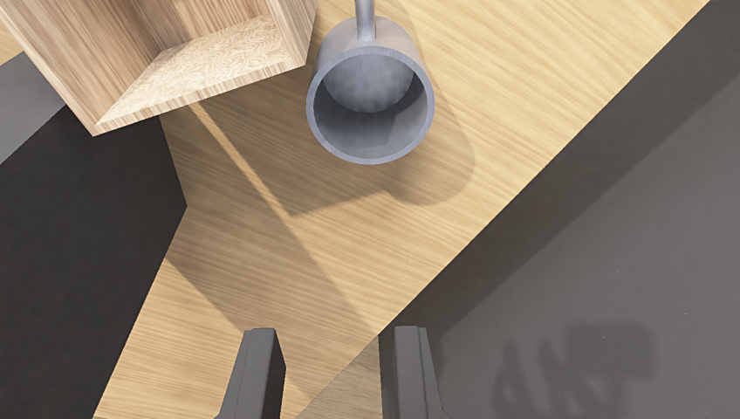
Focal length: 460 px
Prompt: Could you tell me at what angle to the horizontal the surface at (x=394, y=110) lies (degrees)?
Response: Approx. 87°.

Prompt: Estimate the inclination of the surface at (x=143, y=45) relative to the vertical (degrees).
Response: Approx. 0°.

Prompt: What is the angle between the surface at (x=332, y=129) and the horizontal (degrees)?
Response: Approx. 89°.

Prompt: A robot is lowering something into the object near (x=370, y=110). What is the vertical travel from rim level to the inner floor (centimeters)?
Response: Approx. 5.6 cm.

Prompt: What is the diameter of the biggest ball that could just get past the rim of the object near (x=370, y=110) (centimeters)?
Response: Approx. 6.2 cm.

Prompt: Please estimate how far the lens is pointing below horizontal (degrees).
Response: Approx. 51°.

